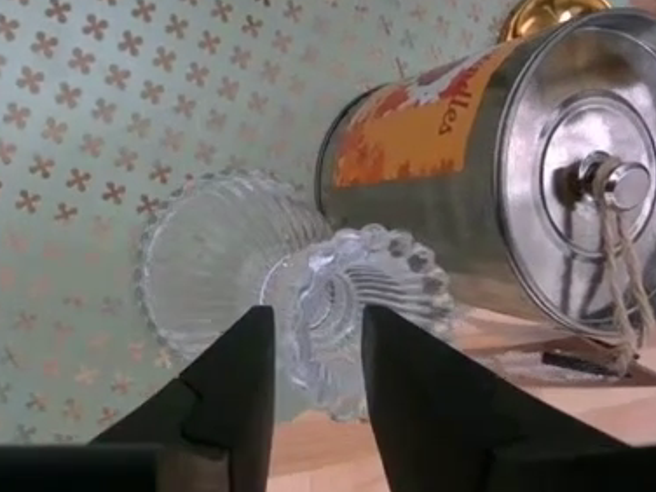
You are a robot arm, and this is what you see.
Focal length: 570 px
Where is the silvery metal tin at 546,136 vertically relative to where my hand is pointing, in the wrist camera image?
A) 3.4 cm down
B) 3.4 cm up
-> B)
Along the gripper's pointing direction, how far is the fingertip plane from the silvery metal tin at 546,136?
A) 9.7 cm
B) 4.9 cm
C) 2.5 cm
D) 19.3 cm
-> C)
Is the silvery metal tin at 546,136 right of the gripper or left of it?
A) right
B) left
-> A)
